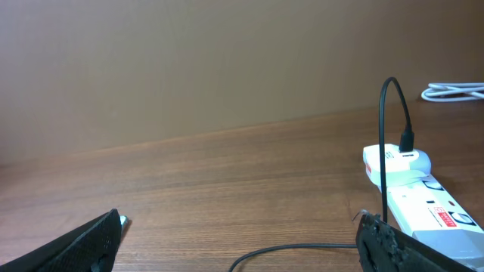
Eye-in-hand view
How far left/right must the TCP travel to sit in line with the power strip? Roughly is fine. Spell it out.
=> Right twenty centimetres
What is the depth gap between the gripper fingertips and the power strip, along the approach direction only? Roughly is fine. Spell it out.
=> Twelve centimetres
